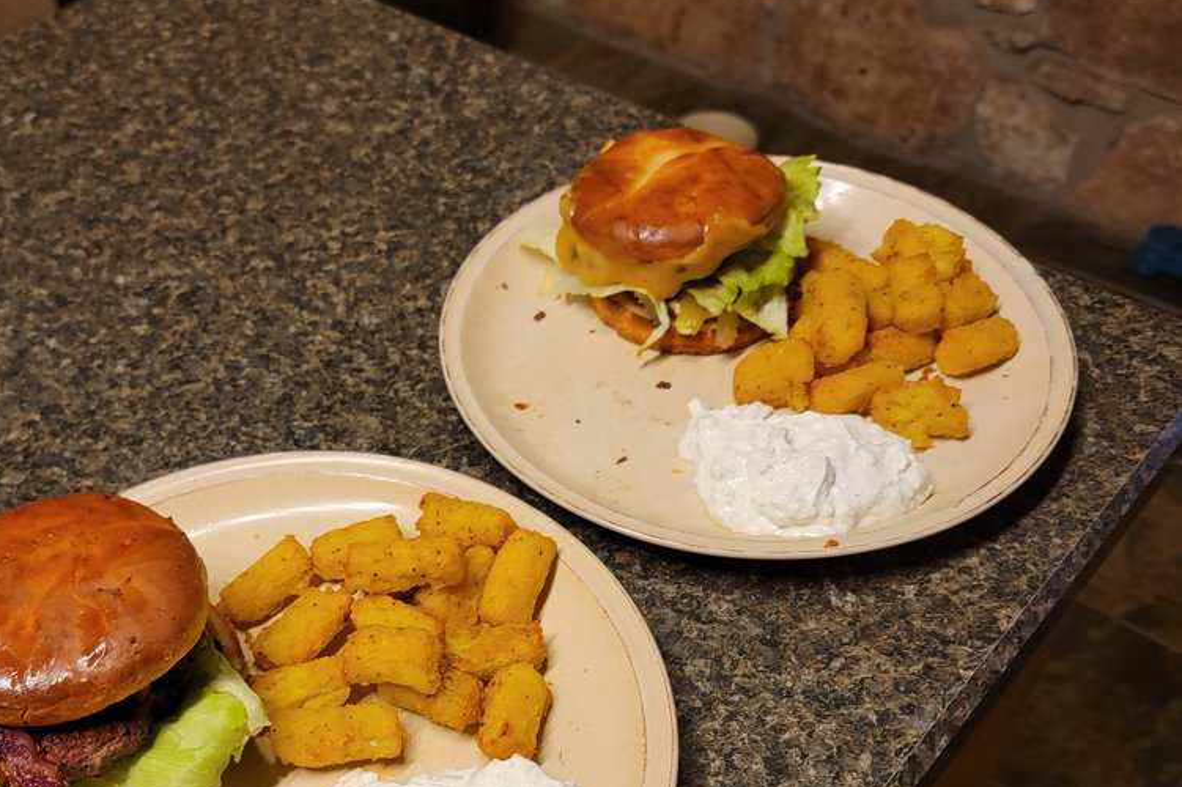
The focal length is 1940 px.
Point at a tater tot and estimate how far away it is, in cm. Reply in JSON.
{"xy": [339, 734], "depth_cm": 68.0}
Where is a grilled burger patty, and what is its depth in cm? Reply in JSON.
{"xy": [62, 742], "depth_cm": 65.1}
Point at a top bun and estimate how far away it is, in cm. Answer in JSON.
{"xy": [55, 611], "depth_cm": 64.1}
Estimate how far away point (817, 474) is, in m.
0.736
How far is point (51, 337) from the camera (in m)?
0.898
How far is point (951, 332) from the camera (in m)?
0.803
